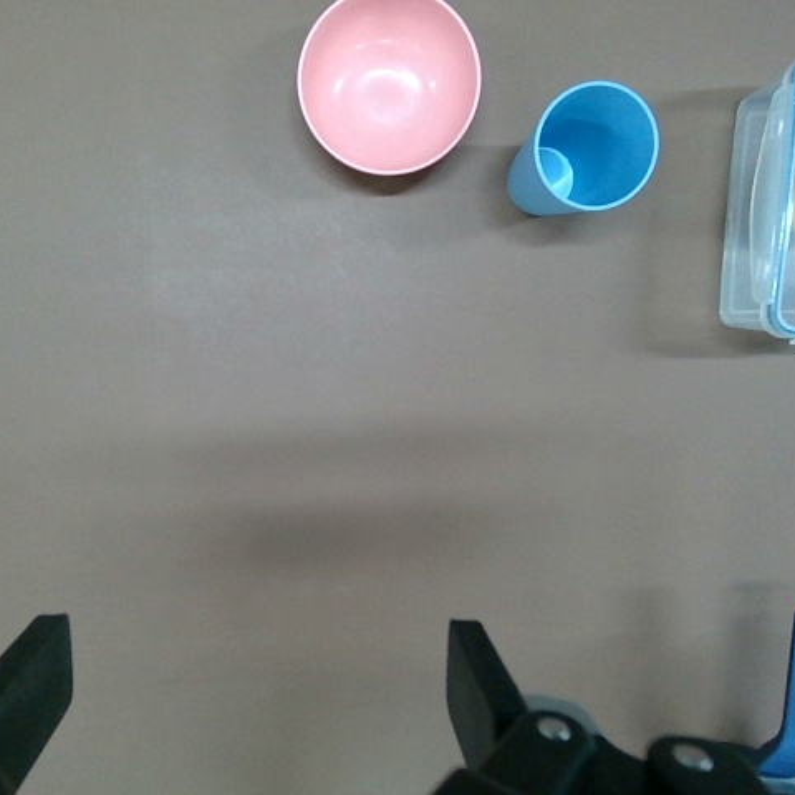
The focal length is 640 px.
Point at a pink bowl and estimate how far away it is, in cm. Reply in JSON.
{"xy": [390, 67], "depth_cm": 50.5}
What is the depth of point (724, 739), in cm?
58.9
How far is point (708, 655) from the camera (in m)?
0.58
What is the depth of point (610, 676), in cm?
58.2
